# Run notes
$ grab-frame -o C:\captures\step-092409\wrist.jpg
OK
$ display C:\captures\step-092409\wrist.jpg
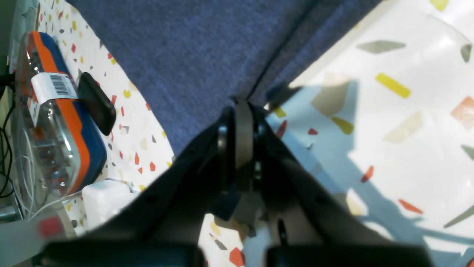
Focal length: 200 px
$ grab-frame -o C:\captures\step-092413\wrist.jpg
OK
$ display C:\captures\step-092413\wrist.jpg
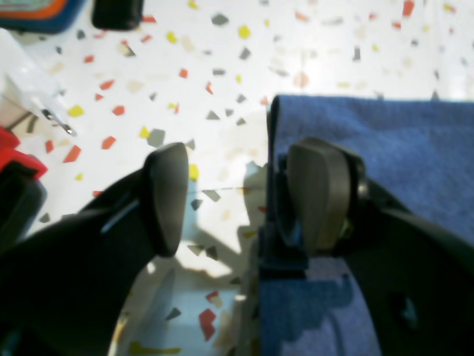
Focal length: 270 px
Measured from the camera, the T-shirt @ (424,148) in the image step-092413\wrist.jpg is 17cm away.
